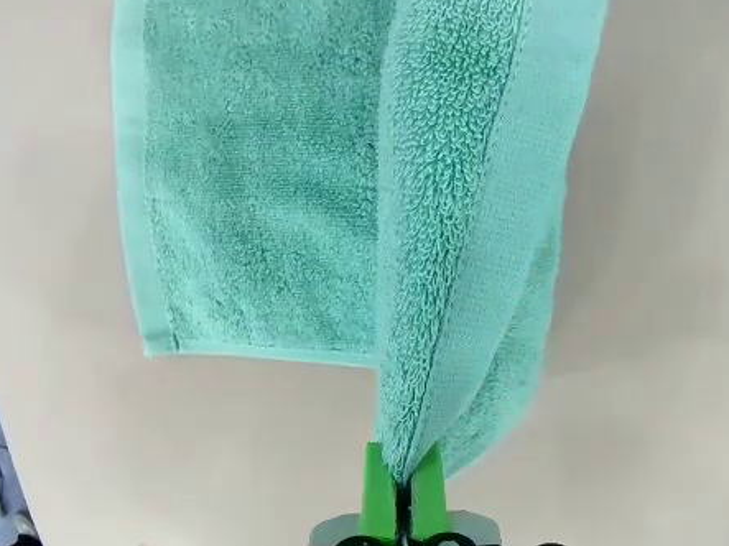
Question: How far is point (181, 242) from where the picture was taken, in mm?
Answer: Somewhere near 268 millimeters.

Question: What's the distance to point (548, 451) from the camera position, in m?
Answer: About 0.27 meters from the camera.

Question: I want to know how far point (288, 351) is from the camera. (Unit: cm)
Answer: Maybe 27 centimeters.

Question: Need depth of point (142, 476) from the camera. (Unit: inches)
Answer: The depth is 13 inches.

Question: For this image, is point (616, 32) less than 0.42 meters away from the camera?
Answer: yes

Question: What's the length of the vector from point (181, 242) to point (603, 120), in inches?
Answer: Just about 8 inches.

